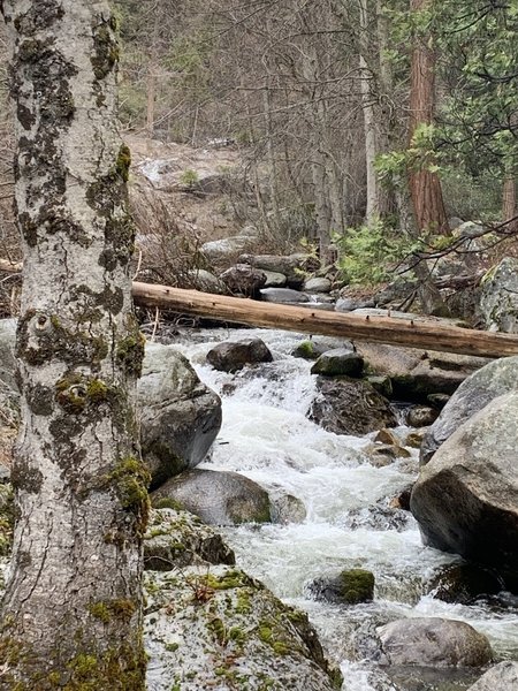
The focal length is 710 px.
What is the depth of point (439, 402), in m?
10.312
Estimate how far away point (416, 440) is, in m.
9.359
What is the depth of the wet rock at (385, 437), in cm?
938.3
